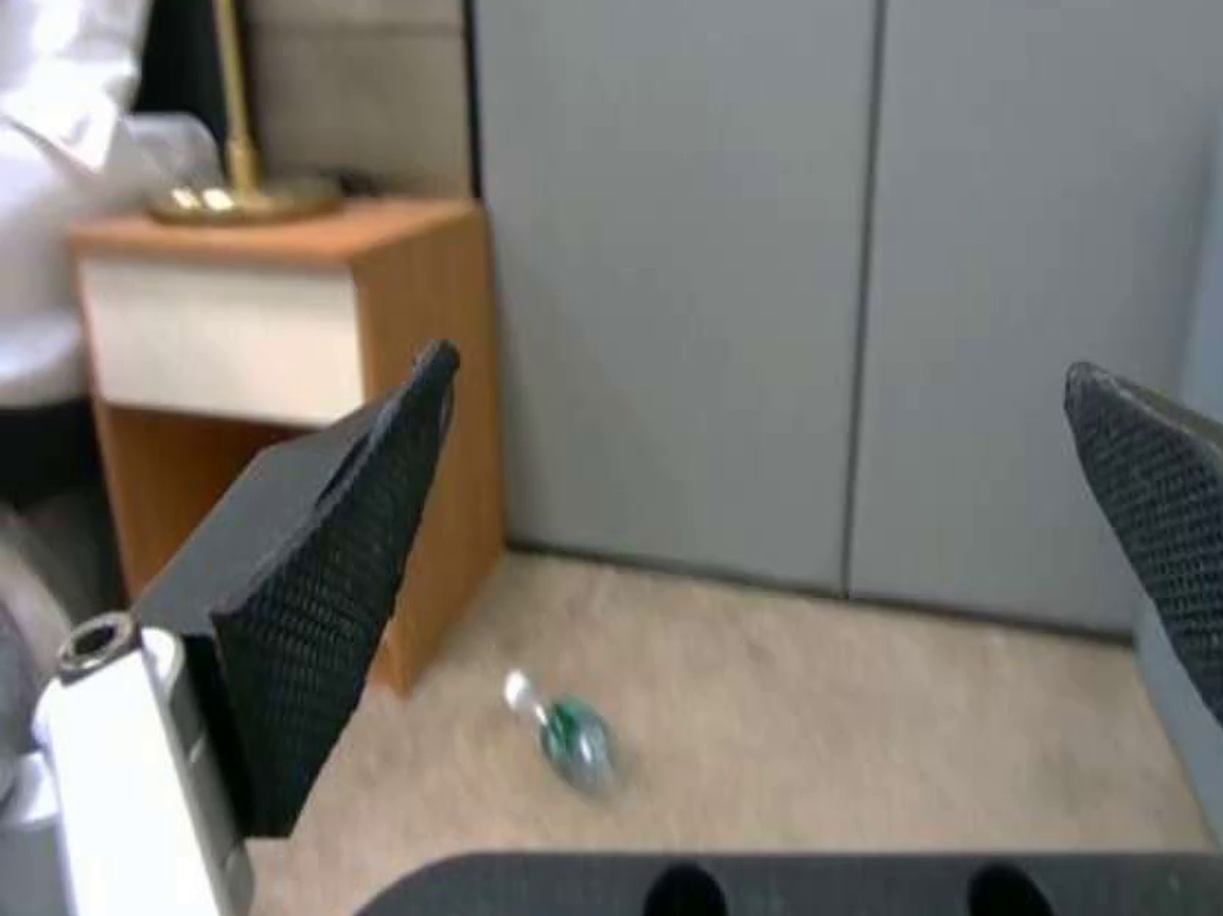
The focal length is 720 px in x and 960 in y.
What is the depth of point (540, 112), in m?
0.977
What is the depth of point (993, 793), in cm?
76.6
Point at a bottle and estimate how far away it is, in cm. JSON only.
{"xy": [569, 737], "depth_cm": 74.3}
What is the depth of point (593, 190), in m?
0.988
